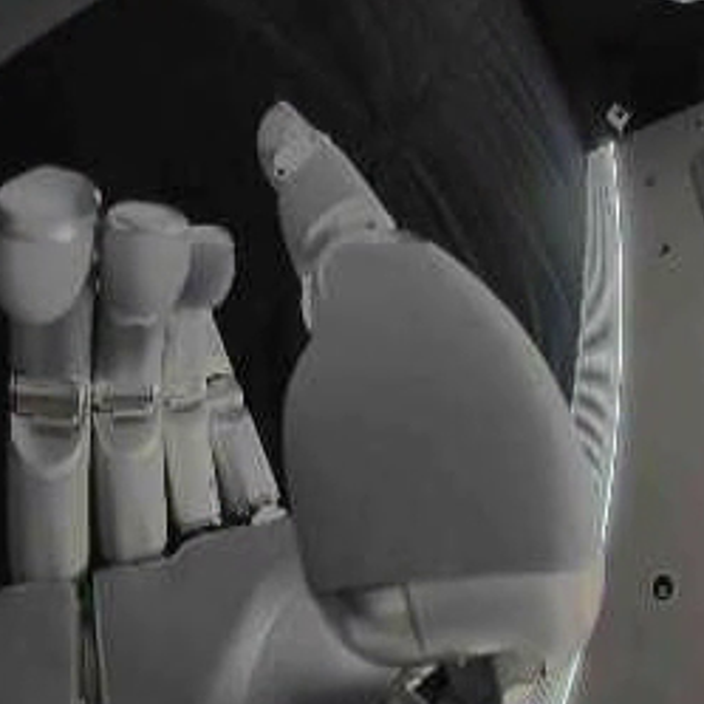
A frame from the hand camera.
Prompt: i need the depth for pixel 530,284
Response: Roughly 127.8 centimetres

Prompt: i need the depth for pixel 465,52
Response: Roughly 128.0 centimetres

Prompt: i need the depth for pixel 394,72
Response: Roughly 94.1 centimetres

Prompt: i need the depth for pixel 597,148
Response: Roughly 248.7 centimetres

Prompt: i need the depth for pixel 55,4
Response: Roughly 19.6 centimetres

